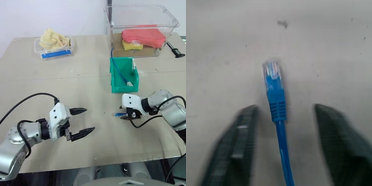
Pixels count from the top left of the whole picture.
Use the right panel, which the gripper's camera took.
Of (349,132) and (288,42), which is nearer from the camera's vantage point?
(349,132)

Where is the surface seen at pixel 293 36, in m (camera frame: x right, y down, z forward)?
(0.011, -0.043, 0.118)

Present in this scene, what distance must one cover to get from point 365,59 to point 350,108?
0.04 metres

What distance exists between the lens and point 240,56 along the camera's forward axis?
0.11 metres

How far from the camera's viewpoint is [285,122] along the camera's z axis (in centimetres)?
10.0

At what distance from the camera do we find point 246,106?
10.0cm

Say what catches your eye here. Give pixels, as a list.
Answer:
- thin bright-blue cable [276, 93]

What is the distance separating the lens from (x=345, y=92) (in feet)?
0.36

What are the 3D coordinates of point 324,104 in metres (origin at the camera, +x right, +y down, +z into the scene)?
(0.031, 0.008, 0.106)

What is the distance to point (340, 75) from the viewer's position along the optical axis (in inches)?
4.47

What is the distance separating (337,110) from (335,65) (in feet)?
0.13

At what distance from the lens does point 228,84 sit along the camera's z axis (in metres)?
0.10

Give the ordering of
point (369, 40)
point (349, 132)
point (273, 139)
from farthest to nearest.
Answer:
point (369, 40) → point (273, 139) → point (349, 132)

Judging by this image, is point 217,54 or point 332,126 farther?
point 217,54

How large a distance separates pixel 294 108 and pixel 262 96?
23mm

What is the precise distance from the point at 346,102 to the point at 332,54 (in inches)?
1.46

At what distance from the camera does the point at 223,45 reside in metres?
0.11

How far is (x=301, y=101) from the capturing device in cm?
10.5
